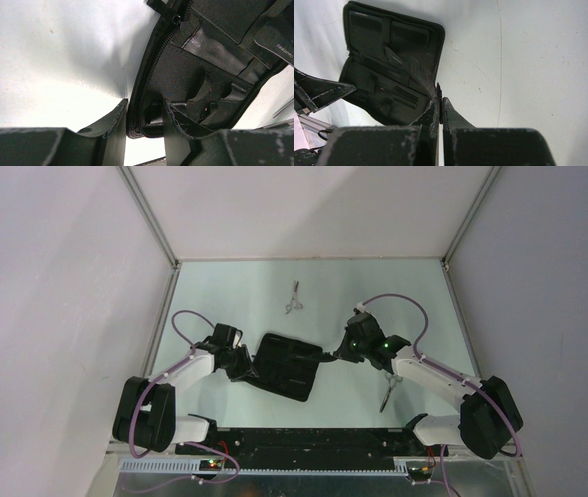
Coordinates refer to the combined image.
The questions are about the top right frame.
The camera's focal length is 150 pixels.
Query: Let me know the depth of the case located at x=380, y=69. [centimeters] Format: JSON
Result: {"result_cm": 28.5}
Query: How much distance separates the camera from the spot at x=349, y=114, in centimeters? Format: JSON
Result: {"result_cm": 41.5}
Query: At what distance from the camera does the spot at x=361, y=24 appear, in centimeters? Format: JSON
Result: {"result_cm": 26.6}
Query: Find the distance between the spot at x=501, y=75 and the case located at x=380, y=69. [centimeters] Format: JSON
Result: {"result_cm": 21.5}
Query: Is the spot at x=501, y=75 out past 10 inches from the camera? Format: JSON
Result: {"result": false}
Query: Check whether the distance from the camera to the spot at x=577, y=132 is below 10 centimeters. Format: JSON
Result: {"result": false}
